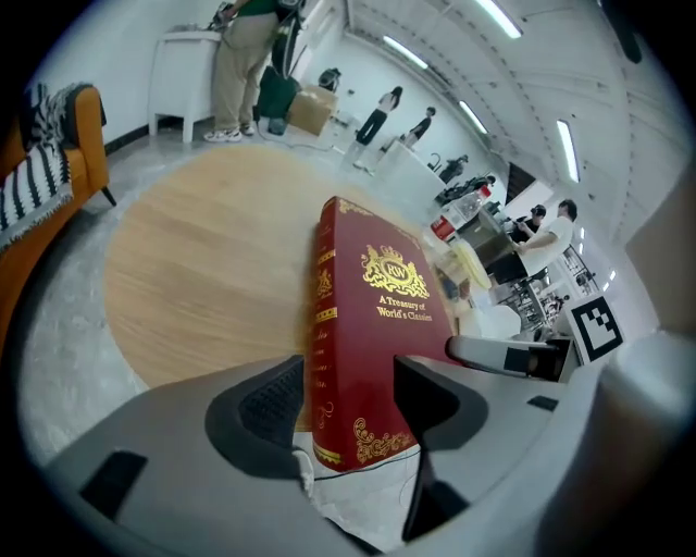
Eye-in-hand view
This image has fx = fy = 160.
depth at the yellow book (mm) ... No yellow book in view
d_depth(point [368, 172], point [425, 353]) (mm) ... 1908
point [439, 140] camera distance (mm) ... 3393
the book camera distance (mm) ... 141
